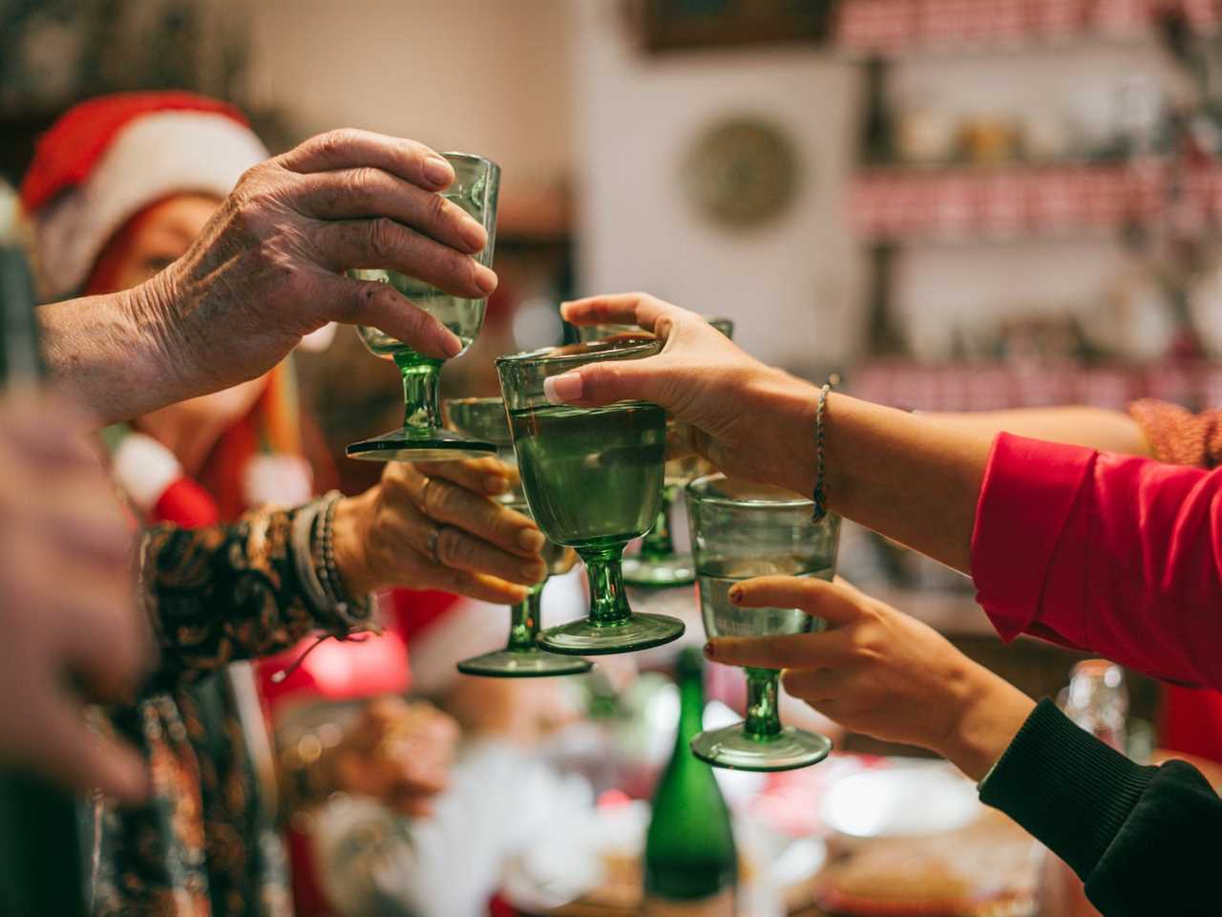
A straight line from the red sweater cuff at (1021, 523) to the beaded bracelet at (820, 457) would be 109 mm long.
The camera sees the green glass foot at (420, 446) at a depth of 890 mm.
The camera sees the green stemmed wine glass at (592, 487) at a depth of 850 mm.
The distance between the lens and the red sweater cuff is 898 mm.
The spot at pixel (356, 169) sits 859 mm from the camera.
The Euclidean distance from the green glass foot at (420, 446) to the spot at pixel (666, 378) measures 133 mm.
The beaded bracelet at (820, 457) is at a depth of 892 mm.
In this image, the depth of the spot at pixel (666, 378) is roughly 849 mm.
